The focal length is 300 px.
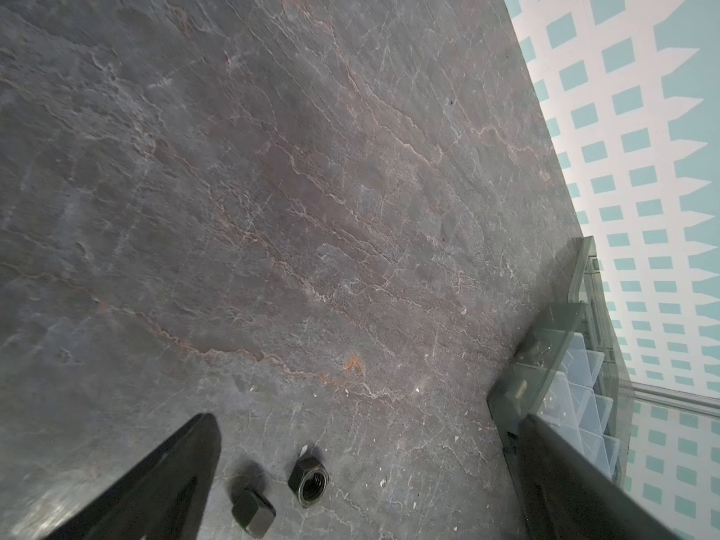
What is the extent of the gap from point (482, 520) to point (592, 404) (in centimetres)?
19.2

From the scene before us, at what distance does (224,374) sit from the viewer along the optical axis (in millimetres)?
166

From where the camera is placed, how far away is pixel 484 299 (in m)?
0.328

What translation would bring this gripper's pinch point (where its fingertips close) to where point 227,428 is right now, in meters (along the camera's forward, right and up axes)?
(0.071, -0.072, -0.032)

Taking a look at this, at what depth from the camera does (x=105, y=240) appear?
13.6 centimetres

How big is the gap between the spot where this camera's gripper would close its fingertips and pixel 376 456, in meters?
0.159

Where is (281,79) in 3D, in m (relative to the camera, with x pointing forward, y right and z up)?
(0.188, -0.049, 0.112)

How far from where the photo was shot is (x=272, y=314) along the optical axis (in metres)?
0.183

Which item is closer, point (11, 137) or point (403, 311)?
point (11, 137)

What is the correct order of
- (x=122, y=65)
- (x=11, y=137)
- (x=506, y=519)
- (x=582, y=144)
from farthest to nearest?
(x=582, y=144) > (x=506, y=519) > (x=122, y=65) > (x=11, y=137)

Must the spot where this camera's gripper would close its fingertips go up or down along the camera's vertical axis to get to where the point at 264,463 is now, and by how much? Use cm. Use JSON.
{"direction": "down", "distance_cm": 5.6}

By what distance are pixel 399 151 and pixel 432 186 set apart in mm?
47

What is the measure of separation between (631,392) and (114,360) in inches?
40.05

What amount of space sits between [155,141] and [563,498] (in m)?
0.198

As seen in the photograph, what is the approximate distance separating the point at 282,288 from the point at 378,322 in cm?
8.3

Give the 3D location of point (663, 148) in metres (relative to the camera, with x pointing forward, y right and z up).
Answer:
(0.424, 0.440, 0.165)

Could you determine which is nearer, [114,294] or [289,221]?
[114,294]

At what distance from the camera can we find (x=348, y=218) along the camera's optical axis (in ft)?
0.717

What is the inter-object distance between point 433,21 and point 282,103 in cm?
19.7

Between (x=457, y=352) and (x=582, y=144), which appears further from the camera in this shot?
(x=582, y=144)

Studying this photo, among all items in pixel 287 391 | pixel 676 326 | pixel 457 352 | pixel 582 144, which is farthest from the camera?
pixel 676 326

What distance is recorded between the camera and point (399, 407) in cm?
24.6

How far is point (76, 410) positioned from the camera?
0.130m

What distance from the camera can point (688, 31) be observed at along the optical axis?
337 mm

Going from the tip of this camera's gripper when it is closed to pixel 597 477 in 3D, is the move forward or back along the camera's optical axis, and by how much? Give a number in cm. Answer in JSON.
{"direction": "back", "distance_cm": 2.8}

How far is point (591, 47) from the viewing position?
0.391 meters

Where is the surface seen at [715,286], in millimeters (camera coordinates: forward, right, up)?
(517, 622, -27)
